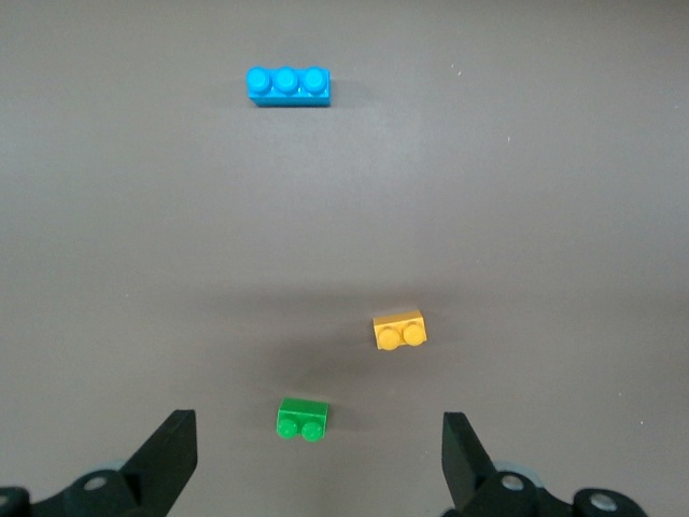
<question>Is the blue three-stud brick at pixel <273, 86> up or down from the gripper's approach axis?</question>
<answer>Move up.</answer>
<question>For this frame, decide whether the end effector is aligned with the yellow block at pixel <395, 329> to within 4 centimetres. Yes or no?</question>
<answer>no</answer>
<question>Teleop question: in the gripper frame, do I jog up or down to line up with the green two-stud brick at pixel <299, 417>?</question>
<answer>Move down.</answer>
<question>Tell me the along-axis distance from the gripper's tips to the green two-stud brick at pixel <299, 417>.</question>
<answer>Around 35.7 centimetres to go.</answer>
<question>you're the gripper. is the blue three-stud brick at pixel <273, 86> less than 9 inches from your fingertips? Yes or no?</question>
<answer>no</answer>
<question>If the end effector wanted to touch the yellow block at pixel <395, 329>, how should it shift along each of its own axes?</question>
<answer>Move the gripper 6.8 centimetres right, 4.8 centimetres down and 34.2 centimetres forward.</answer>
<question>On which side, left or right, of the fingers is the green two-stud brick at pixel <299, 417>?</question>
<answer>Left for the green two-stud brick at pixel <299, 417>.</answer>
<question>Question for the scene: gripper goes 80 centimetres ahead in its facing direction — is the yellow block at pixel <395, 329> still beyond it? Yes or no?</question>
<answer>no</answer>
